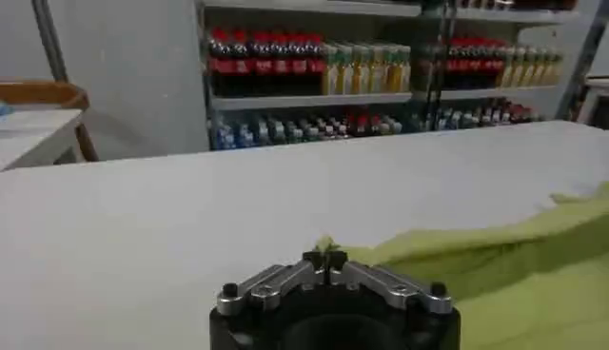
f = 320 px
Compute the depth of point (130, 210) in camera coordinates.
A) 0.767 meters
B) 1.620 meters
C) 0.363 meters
C
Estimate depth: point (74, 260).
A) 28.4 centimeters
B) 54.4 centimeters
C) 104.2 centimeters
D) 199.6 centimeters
A
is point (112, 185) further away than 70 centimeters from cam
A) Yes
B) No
B
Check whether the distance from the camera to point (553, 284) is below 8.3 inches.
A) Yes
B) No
B
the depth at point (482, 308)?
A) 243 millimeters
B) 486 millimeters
A
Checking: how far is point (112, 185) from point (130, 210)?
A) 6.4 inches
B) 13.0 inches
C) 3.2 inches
C
